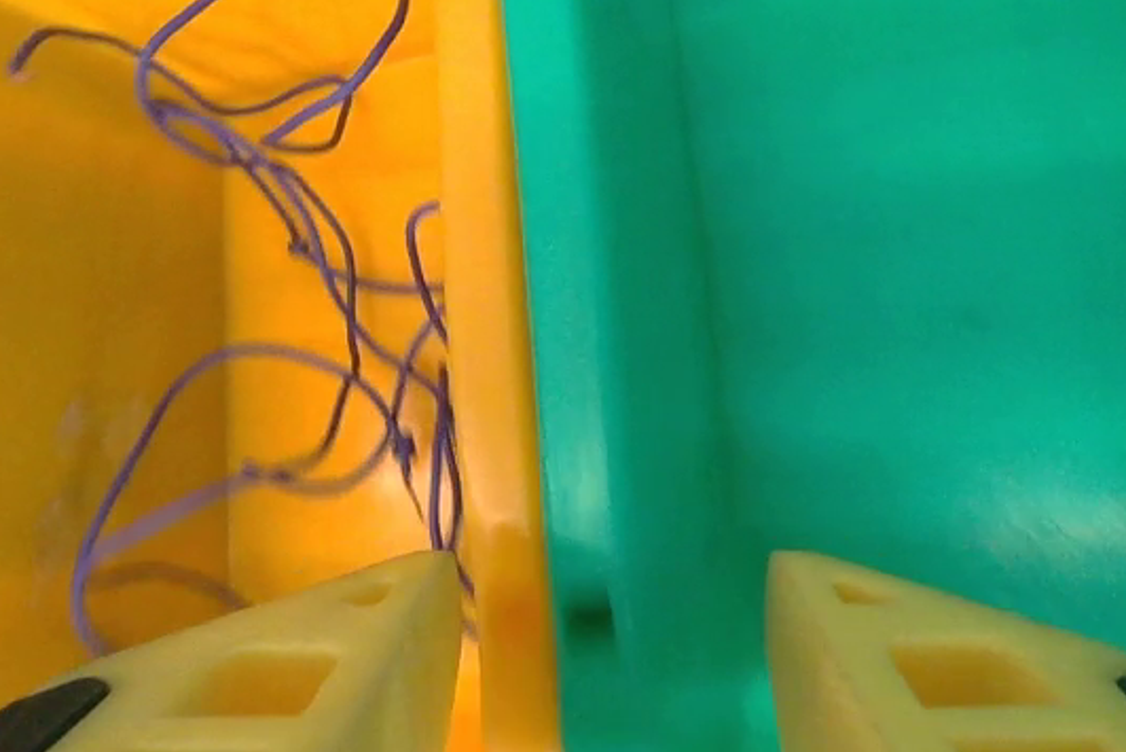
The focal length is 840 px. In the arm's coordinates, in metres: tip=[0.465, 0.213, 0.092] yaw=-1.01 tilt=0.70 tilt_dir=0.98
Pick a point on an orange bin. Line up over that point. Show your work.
Orange bin: pixel (58, 248)
Going straight down, the gripper lands at: (613, 592)
Offset right in the image ≈ -0.129 m
Offset up in the image ≈ 0.054 m
Image right, in the arm's axes = (cos(yaw), sin(yaw)) = (cos(-1.01), sin(-1.01)) = (0.532, -0.847)
Image up, in the arm's axes = (-sin(yaw), cos(yaw)) = (0.847, 0.532)
Move = offset right · image right + offset up · image up = -0.129 · (0.532, -0.847) + 0.054 · (0.847, 0.532) = (-0.023, 0.138) m
Target = tip + move = (0.465, 0.213) + (-0.023, 0.138) = (0.442, 0.351) m
Length of the move = √((-0.023)² + 0.138²) = 0.140 m
Lined up before the move (within 0.02 m)? 0.140 ≥ 0.02, so no
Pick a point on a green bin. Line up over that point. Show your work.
Green bin: pixel (947, 229)
Going straight down, the gripper lands at: (613, 592)
Offset right in the image ≈ 0.043 m
Offset up in the image ≈ 0.055 m
Image right, in the arm's axes = (cos(yaw), sin(yaw)) = (cos(-1.01), sin(-1.01)) = (0.532, -0.847)
Image up, in the arm's axes = (-sin(yaw), cos(yaw)) = (0.847, 0.532)
Move = offset right · image right + offset up · image up = 0.043 · (0.532, -0.847) + 0.055 · (0.847, 0.532) = (0.069, -0.007) m
Target = tip + move = (0.465, 0.213) + (0.069, -0.007) = (0.534, 0.206) m
Length of the move = √(0.069² + (-0.007)²) = 0.069 m
Lined up before the move (within 0.02 m)? 0.069 ≥ 0.02, so no
